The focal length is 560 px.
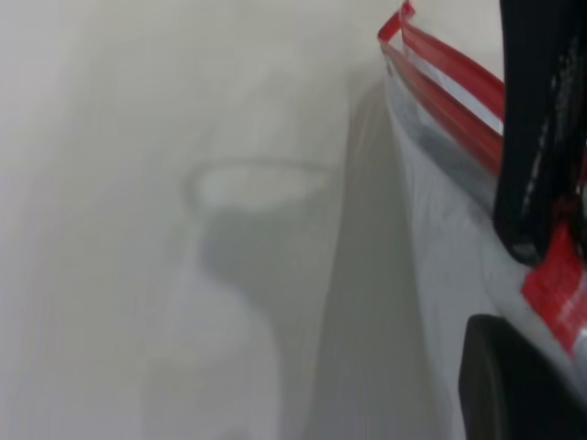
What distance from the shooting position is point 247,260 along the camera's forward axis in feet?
0.928

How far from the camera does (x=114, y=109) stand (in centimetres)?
33.1

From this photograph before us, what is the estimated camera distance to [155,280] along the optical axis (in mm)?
269

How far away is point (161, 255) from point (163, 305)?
28 mm

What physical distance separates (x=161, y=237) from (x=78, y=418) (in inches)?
3.65

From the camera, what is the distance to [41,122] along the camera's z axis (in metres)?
0.319

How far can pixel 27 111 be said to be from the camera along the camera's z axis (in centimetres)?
32.2

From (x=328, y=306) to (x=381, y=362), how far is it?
3.6 centimetres

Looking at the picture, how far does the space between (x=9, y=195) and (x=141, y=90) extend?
10.1cm

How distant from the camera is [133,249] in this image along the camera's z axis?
27.8 cm

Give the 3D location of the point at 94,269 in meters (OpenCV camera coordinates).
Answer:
(-0.097, 0.021, 0.268)

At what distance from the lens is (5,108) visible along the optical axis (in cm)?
32.0

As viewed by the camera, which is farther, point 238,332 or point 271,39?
point 271,39

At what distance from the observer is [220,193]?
0.305 m

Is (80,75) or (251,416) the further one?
(80,75)

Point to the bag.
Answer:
(440, 257)

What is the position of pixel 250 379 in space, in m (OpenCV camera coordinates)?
(-0.022, 0.068, 0.249)
